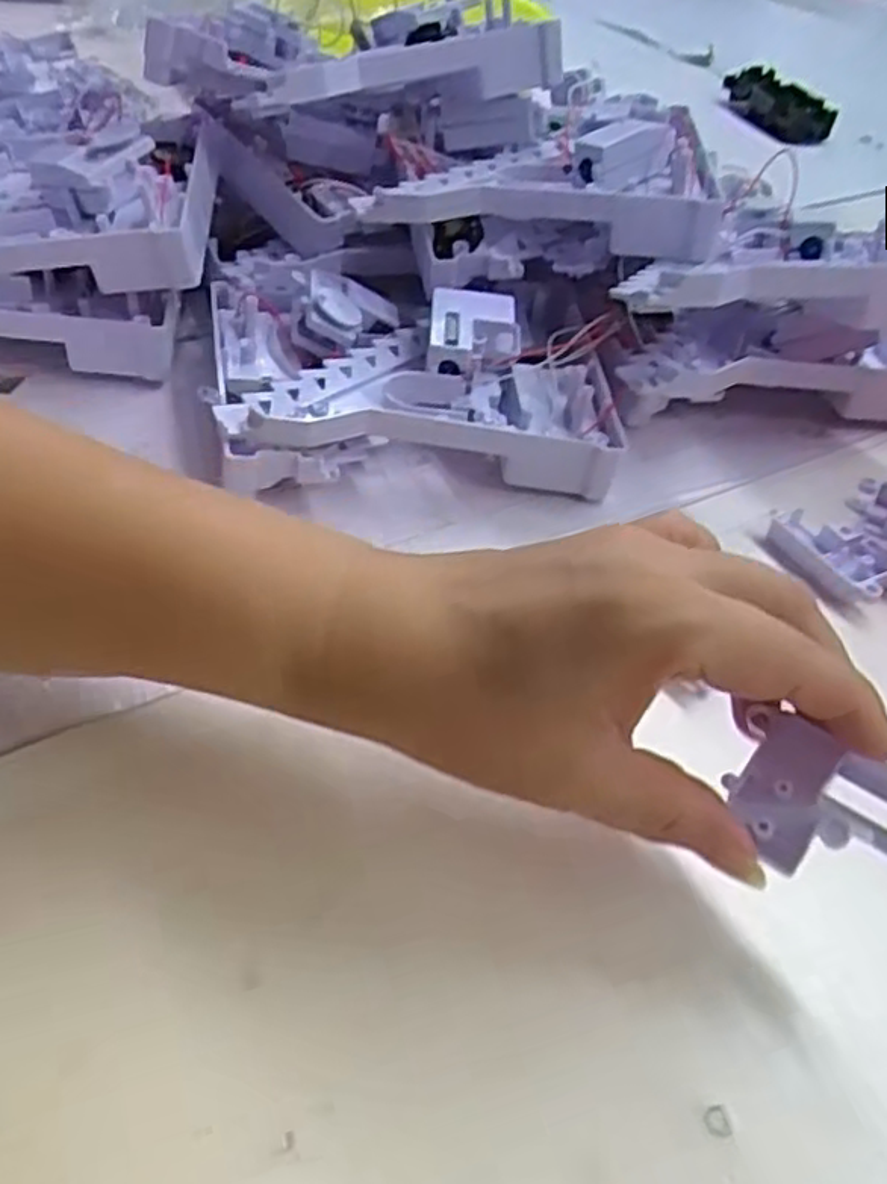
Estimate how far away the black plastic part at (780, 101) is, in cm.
74.9
